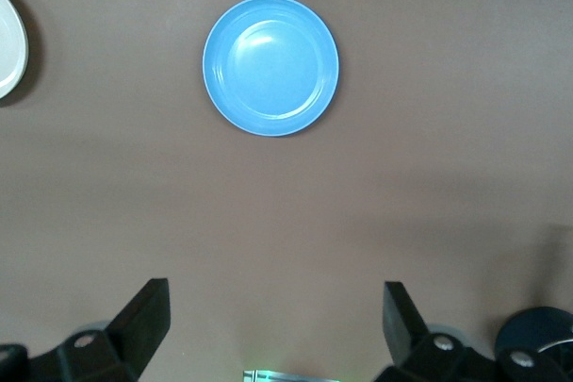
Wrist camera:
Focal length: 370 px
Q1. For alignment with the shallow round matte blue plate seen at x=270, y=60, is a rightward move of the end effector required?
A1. No.

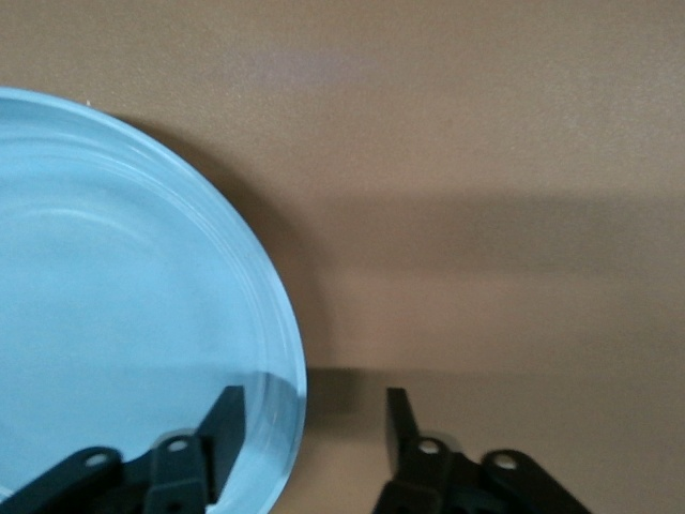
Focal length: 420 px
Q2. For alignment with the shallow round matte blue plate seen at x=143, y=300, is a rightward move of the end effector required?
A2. No.

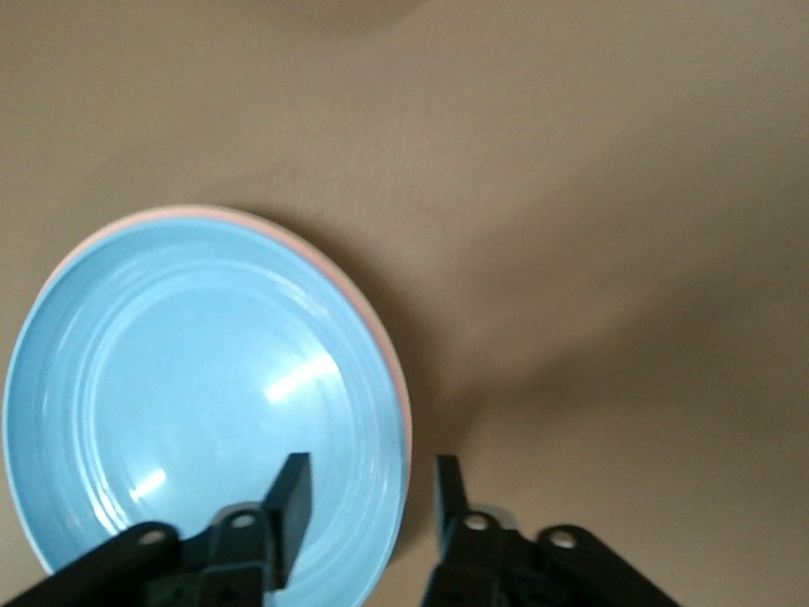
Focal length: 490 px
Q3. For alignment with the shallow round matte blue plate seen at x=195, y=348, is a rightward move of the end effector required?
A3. No.

